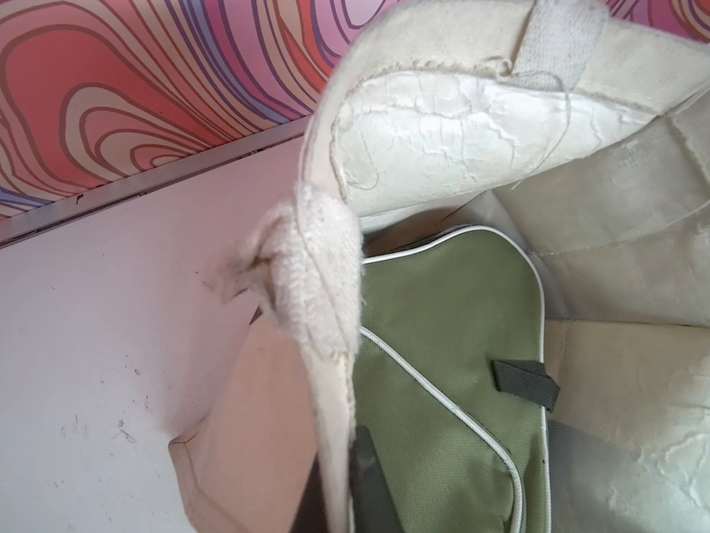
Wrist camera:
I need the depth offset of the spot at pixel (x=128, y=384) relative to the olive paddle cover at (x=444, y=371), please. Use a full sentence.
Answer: The additional distance from the camera to the spot at pixel (x=128, y=384), beyond the olive paddle cover at (x=444, y=371), is 0.094 m.
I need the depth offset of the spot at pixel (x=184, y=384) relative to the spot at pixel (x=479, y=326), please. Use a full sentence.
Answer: The additional distance from the camera to the spot at pixel (x=184, y=384), beyond the spot at pixel (x=479, y=326), is 0.084 m.
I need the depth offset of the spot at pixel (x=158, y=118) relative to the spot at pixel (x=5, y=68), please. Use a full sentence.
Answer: The additional distance from the camera to the spot at pixel (x=158, y=118), beyond the spot at pixel (x=5, y=68), is 0.109 m.
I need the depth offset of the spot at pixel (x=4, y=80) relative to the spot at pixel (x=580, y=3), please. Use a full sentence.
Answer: The additional distance from the camera to the spot at pixel (x=4, y=80), beyond the spot at pixel (x=580, y=3), is 0.101 m.
